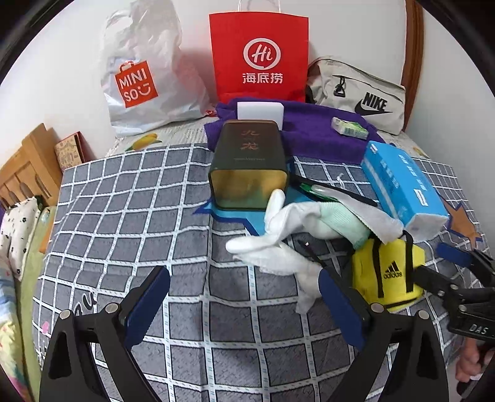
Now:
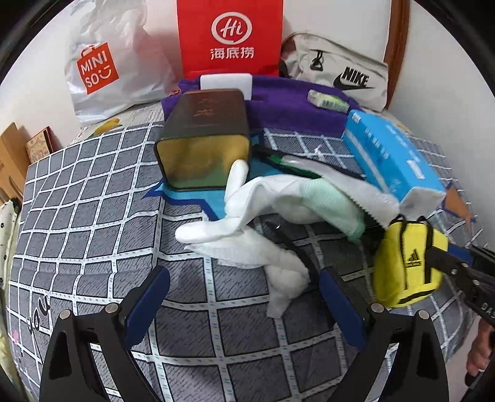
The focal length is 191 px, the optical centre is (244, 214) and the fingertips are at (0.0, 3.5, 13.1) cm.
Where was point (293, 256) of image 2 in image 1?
[319, 267]
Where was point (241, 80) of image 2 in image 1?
[274, 110]
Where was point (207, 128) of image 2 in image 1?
[253, 162]
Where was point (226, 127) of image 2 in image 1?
[269, 162]
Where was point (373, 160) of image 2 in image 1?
[386, 188]
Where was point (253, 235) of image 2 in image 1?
[287, 249]
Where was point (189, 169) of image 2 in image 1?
[233, 192]
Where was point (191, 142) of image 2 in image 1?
[238, 171]
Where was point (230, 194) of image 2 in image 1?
[270, 216]
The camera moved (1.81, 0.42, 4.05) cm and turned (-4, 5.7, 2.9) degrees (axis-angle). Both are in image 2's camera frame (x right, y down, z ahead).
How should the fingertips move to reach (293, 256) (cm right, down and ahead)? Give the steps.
Same point in image 1: (319, 267)
Lens distortion: small
Corrected for the turn = (319, 267) rotated by (4, -5.7, -2.9) degrees = (299, 248)
Disparity in y = 248 − 256 = -8 px, too small to triangulate
Estimated depth ≈ 12.1 cm
Right of the camera ≈ 3.3 cm
Down from the camera ≈ 2.8 cm
From the fingertips = (right, down, depth) − fingertips = (3.3, 2.8, 12.1) − (0.0, 3.5, 13.1) = (3.3, -0.7, -1.0) cm
Between the fingers? maybe
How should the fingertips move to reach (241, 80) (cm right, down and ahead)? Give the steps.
Same point in image 1: (274, 110)
Lens distortion: too large to triangulate
Estimated depth ≈ 23.8 cm
Right of the camera ≈ -0.4 cm
Down from the camera ≈ -20.6 cm
From the fingertips = (right, down, depth) − fingertips = (-0.4, -20.6, 23.8) − (0.0, 3.5, 13.1) = (-0.4, -24.1, 10.7) cm
Between the fingers? no
